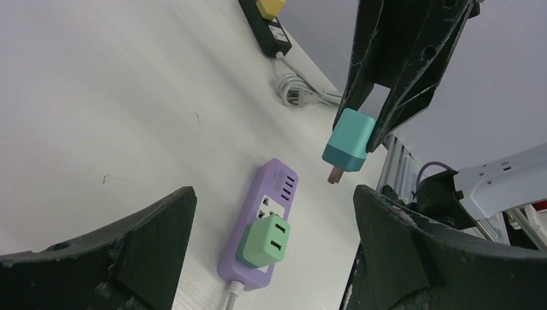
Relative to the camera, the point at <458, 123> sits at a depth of 0.659 m.
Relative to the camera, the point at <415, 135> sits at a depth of 0.716 m.
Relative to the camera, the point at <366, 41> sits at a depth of 0.216 m.
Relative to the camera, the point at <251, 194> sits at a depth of 0.343 m.
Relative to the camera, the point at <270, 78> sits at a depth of 0.501 m.
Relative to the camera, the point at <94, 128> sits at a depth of 0.276 m.
